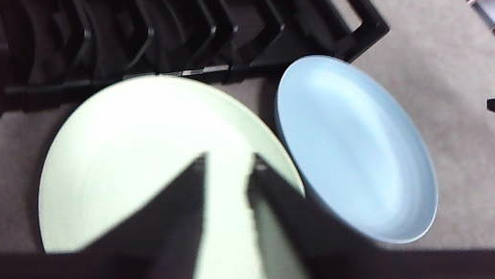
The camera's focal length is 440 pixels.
Q1. The blue plate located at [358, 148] sideways from the fingers: how far (metres)?
A1. The side-to-side move that centers the gripper on the blue plate is 0.135 m to the right.

Q2. Along the approach vector, what's the offset from the TCP to the blue plate (metres)?
A2. Measured along the approach axis, the fingertips are short of the blue plate by 0.290 m.

